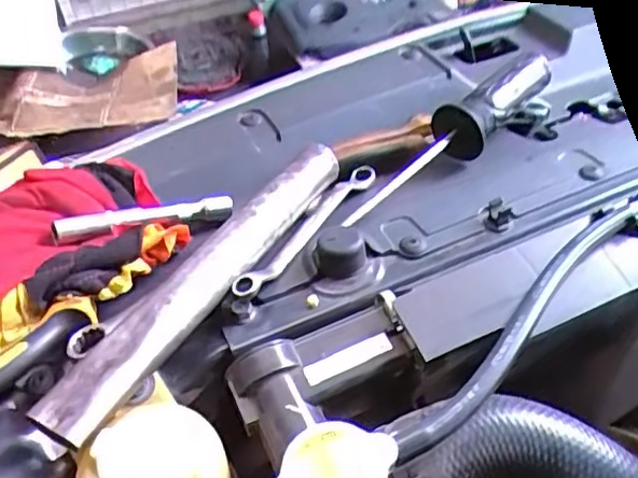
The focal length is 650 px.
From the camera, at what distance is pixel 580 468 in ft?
1.05

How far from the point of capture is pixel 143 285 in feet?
1.31

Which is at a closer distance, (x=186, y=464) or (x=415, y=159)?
(x=186, y=464)

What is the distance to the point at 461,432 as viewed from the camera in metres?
0.32

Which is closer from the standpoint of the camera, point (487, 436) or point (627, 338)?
point (487, 436)

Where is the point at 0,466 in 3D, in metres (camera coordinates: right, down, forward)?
(-0.163, 0.117, 0.332)

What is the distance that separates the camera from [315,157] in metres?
0.44

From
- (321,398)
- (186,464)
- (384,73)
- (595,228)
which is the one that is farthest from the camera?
(384,73)

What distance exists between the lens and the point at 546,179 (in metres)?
0.45

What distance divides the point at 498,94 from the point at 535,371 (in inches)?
8.62

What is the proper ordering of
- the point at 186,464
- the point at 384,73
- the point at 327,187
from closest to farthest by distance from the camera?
the point at 186,464, the point at 327,187, the point at 384,73

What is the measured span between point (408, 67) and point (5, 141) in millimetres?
1512

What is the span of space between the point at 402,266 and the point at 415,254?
12 millimetres

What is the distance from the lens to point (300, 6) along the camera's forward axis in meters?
2.02

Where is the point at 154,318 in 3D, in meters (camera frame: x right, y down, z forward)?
(-0.088, 0.042, 0.346)

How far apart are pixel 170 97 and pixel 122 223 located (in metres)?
1.57

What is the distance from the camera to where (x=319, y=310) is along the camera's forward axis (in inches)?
15.23

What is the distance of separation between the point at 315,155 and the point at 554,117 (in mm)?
218

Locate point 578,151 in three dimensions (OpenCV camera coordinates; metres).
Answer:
(0.190, -0.064, 0.474)

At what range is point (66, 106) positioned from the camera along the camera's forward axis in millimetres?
1776

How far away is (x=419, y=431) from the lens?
300 millimetres

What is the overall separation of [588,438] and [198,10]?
207.4 cm

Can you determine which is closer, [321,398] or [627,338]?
[321,398]
